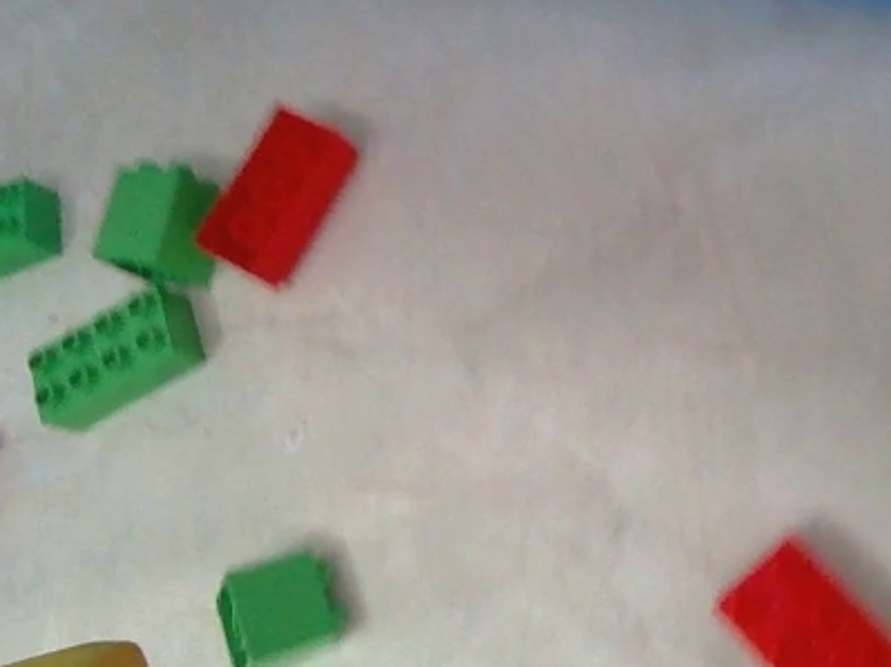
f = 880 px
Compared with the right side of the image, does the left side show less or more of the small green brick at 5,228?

more

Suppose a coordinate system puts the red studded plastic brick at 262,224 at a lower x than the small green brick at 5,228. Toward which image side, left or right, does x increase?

left

